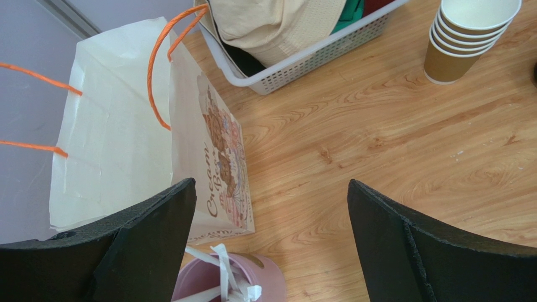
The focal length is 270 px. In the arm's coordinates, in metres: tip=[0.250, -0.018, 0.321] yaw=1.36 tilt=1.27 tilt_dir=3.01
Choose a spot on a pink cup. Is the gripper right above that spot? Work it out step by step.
Pink cup: pixel (198, 278)
Spot straight below the gripper: (320, 239)
Offset right in the image ≈ -0.147 m
Offset up in the image ≈ -0.056 m
Image right, in the arm's axes = (cos(yaw), sin(yaw)) = (cos(1.36), sin(1.36)) = (0.209, 0.978)
Image up, in the arm's axes = (-sin(yaw), cos(yaw)) = (-0.978, 0.209)
Move = offset right × image right + offset up × image up = -0.147 × (0.209, 0.978) + (-0.056) × (-0.978, 0.209) = (0.024, -0.155) m
Target = tip + move = (0.250, -0.018) + (0.024, -0.155) = (0.274, -0.173) m
Length of the move = √(0.024² + (-0.155)²) = 0.157 m
Lined up (within 0.02 m)? 0.157 ≥ 0.02, so no
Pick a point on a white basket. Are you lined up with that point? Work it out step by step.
White basket: pixel (366, 29)
Spot straight below the gripper: (320, 239)
Offset right in the image ≈ 0.104 m
Offset up in the image ≈ 0.343 m
Image right, in the arm's axes = (cos(yaw), sin(yaw)) = (cos(1.36), sin(1.36)) = (0.209, 0.978)
Image up, in the arm's axes = (-sin(yaw), cos(yaw)) = (-0.978, 0.209)
Move = offset right × image right + offset up × image up = 0.104 × (0.209, 0.978) + 0.343 × (-0.978, 0.209) = (-0.314, 0.173) m
Target = tip + move = (0.250, -0.018) + (-0.314, 0.173) = (-0.064, 0.155) m
Length of the move = √((-0.314)² + 0.173²) = 0.359 m
Lined up (within 0.02 m)? 0.359 ≥ 0.02, so no
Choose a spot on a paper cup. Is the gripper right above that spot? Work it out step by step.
Paper cup: pixel (476, 17)
Spot straight below the gripper: (320, 239)
Offset right in the image ≈ 0.224 m
Offset up in the image ≈ 0.257 m
Image right, in the arm's axes = (cos(yaw), sin(yaw)) = (cos(1.36), sin(1.36)) = (0.209, 0.978)
Image up, in the arm's axes = (-sin(yaw), cos(yaw)) = (-0.978, 0.209)
Move = offset right × image right + offset up × image up = 0.224 × (0.209, 0.978) + 0.257 × (-0.978, 0.209) = (-0.205, 0.273) m
Target = tip + move = (0.250, -0.018) + (-0.205, 0.273) = (0.045, 0.255) m
Length of the move = √((-0.205)² + 0.273²) = 0.341 m
Lined up (within 0.02 m)? 0.341 ≥ 0.02, so no
